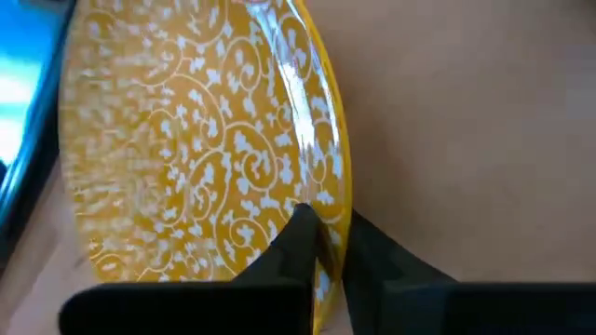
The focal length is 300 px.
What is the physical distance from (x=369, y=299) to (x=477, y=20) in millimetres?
95

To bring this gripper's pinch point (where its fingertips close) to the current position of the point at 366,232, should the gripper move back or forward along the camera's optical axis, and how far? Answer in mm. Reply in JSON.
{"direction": "back", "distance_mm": 28}

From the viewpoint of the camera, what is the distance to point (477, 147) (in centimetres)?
9.9

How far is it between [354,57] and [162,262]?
143 millimetres

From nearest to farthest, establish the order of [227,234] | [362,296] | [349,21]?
1. [362,296]
2. [349,21]
3. [227,234]

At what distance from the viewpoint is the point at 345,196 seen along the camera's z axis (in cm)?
8.9

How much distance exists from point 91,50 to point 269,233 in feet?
0.486

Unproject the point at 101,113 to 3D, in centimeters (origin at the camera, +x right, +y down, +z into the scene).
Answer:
(-11.7, -3.4, 18.0)

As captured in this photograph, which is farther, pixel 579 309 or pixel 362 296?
pixel 362 296

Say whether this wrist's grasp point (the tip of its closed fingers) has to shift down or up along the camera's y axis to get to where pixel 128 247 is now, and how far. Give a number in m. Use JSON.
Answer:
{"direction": "down", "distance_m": 0.027}

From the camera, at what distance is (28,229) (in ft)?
0.917

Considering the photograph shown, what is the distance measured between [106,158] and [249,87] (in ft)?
0.369

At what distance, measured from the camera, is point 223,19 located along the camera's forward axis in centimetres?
13.3

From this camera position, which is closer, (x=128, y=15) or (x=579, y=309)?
(x=579, y=309)

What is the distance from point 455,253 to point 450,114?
48mm

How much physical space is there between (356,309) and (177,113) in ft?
0.434

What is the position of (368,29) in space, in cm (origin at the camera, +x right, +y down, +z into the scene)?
(2.7, -5.3, 11.5)

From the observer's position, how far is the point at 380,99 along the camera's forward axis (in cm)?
11.5

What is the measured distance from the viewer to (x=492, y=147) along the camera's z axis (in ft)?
0.318

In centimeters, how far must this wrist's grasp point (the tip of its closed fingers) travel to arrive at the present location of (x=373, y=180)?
2.6

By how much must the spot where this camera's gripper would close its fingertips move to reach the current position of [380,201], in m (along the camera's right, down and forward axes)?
(0.021, -0.006, 0.009)

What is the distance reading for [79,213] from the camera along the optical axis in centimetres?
18.5

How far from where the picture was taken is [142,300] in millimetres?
34

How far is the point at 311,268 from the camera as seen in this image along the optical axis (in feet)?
0.213

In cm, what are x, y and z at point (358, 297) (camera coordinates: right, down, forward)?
(1.4, 2.9, 6.9)

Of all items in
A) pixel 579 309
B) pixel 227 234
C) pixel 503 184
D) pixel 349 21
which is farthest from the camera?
pixel 227 234

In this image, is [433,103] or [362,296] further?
[433,103]
